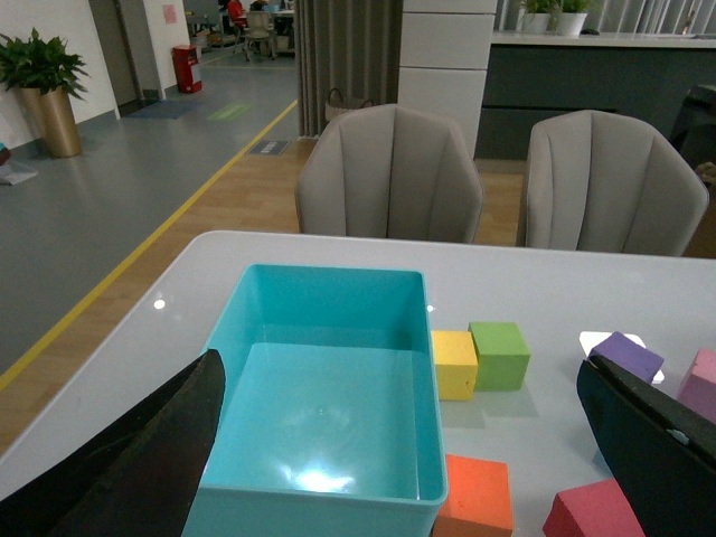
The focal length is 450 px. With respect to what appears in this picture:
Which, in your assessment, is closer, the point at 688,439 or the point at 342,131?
the point at 688,439

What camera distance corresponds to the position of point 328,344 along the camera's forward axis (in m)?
0.619

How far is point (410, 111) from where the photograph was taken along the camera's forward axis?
0.983m

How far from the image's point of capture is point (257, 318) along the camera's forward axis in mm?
632

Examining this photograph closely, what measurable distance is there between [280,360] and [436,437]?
27.8 centimetres

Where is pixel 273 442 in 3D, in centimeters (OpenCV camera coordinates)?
(-9.2, 18.3, 48.8)

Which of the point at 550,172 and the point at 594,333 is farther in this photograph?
the point at 550,172

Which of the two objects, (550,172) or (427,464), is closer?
(427,464)

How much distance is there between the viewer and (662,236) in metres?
0.991

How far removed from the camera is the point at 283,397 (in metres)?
0.542

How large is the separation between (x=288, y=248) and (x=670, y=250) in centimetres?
84.4

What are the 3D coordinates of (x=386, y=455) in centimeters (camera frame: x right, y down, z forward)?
(3.1, 19.2, 47.2)

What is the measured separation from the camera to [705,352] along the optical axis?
0.522 metres

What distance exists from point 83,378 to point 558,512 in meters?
0.565

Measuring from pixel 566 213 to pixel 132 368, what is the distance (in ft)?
2.990

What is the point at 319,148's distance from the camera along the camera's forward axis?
991 mm

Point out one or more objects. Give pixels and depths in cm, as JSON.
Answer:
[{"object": "turquoise bin", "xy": [326, 404], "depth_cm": 53.2}]

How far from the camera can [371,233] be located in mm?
1059
